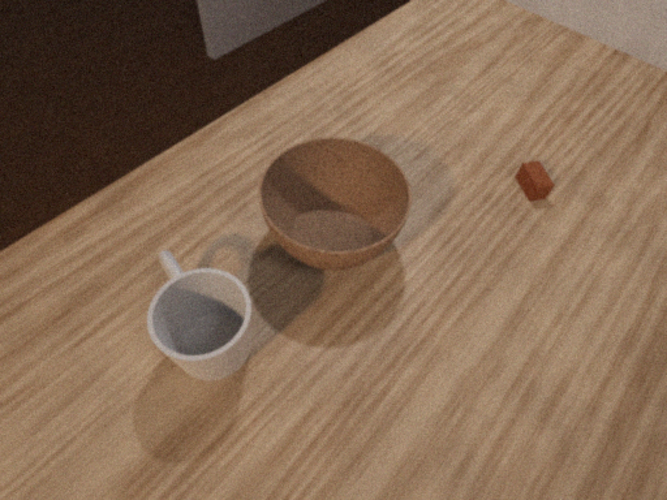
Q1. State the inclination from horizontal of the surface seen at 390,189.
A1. around 73 deg

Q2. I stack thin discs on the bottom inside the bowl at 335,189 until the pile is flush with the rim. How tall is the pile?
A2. around 62 mm

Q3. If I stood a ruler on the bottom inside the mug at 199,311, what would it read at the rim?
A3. around 58 mm

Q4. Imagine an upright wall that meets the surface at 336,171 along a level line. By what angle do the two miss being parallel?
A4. around 23 deg

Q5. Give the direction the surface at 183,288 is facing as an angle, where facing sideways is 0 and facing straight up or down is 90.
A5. around 5 deg

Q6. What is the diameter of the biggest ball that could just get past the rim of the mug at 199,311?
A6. around 64 mm

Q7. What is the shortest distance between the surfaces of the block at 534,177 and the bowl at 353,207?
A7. around 151 mm

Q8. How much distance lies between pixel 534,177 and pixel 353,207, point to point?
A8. around 188 mm

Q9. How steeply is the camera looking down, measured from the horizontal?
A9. around 56 deg

